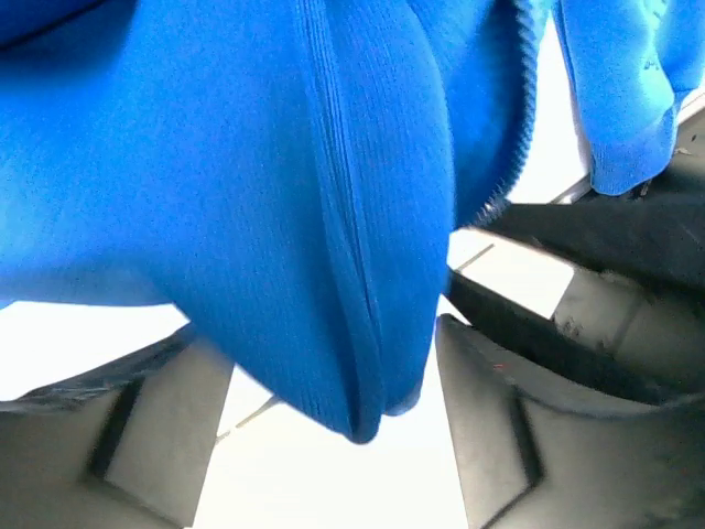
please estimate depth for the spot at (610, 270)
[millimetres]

Approx. 103mm.

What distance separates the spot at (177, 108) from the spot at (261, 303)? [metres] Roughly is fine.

Approx. 0.05m.

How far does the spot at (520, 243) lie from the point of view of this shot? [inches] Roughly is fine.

Approx. 5in.

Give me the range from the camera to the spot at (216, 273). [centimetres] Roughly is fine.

Approx. 10cm.

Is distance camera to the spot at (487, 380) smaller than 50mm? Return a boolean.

False

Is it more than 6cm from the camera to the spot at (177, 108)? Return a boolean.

True

